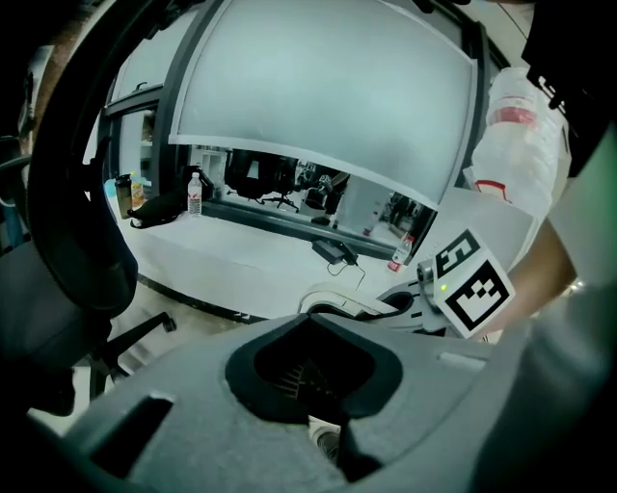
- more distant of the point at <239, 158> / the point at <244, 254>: the point at <239, 158>
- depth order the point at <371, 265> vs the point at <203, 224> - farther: the point at <371, 265>
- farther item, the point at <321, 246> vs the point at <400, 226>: the point at <400, 226>
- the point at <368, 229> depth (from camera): 1049 mm
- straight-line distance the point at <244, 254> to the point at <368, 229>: 882 mm
